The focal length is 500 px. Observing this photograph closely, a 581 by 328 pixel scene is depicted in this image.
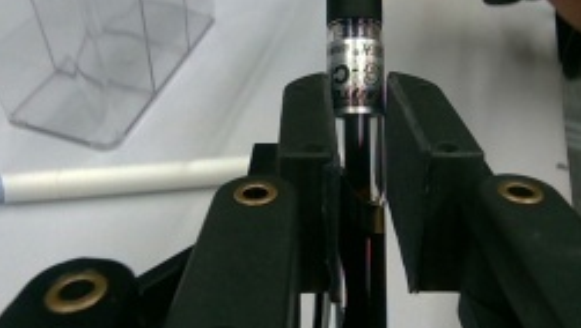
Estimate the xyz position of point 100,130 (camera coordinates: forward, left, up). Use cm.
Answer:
(23.9, 8.8, 1.6)

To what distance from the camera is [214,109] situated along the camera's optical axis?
0.874 feet

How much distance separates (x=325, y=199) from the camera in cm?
8.2

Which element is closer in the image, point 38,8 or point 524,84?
point 38,8

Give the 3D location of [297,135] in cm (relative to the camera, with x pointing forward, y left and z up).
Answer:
(8.5, -0.1, 0.5)

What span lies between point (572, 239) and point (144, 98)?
0.746 ft

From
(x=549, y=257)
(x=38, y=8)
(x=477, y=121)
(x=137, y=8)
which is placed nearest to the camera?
(x=549, y=257)

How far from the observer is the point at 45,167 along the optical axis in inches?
9.32

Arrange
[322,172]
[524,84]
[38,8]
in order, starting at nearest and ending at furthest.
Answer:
[322,172]
[38,8]
[524,84]

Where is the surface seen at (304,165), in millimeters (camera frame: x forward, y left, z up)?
(80, -2, 0)

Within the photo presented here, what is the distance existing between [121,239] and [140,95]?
0.247ft

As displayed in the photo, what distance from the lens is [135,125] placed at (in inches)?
10.08

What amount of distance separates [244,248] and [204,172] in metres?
0.17

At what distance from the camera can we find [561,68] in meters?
0.31

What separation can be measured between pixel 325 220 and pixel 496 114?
225 mm

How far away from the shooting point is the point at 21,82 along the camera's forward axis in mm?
227

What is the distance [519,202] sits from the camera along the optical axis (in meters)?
0.07

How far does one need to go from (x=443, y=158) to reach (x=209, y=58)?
0.24m

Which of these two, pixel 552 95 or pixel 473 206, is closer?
pixel 473 206

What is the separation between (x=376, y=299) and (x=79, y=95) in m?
0.18

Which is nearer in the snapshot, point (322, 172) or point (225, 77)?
point (322, 172)

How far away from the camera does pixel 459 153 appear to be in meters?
0.08

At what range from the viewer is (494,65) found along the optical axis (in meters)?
0.30
